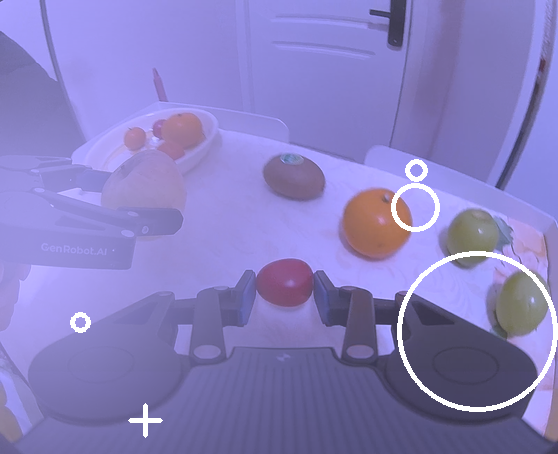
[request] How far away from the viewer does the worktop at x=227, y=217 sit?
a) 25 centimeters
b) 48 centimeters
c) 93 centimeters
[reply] a) 25 centimeters
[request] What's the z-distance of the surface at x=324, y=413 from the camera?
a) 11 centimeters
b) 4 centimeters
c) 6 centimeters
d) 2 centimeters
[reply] b) 4 centimeters
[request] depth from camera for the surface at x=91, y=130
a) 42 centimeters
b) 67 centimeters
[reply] b) 67 centimeters
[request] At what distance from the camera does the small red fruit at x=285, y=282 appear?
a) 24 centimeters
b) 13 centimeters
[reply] b) 13 centimeters
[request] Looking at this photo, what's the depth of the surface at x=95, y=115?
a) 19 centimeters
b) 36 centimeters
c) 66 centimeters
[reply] c) 66 centimeters
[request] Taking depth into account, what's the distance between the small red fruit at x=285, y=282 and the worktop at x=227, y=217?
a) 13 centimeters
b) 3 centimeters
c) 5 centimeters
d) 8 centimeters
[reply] a) 13 centimeters
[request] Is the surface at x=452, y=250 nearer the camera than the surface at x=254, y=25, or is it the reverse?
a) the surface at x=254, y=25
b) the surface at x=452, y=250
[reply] b) the surface at x=452, y=250
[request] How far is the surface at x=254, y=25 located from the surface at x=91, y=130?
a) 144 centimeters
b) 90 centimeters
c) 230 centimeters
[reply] b) 90 centimeters
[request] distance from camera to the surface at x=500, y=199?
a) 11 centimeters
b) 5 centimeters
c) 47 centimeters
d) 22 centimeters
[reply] d) 22 centimeters
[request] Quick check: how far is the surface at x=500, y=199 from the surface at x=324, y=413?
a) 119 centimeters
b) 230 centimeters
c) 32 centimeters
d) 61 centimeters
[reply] c) 32 centimeters
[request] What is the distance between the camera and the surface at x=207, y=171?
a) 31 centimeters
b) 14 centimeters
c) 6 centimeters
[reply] a) 31 centimeters
